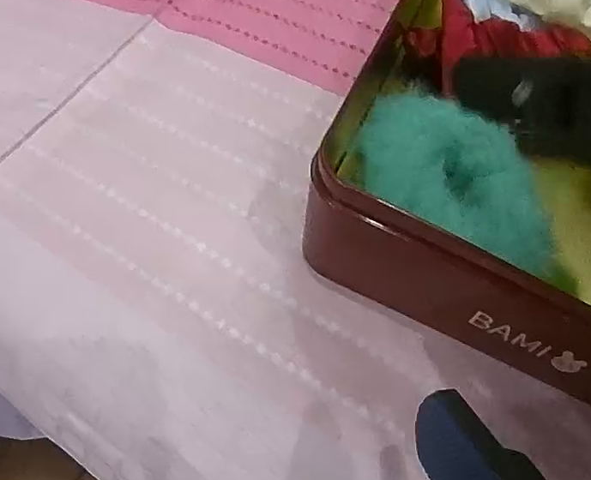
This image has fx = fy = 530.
the depth at pixel column 378, row 243?
Answer:
Roughly 6.1 inches from the viewpoint.
i need the depth for pixel column 125, row 403
Answer:
Looks like 6.3 inches.
If I'm looking through this camera, how far away is pixel column 189, row 12?
Answer:
Looks like 10.2 inches.
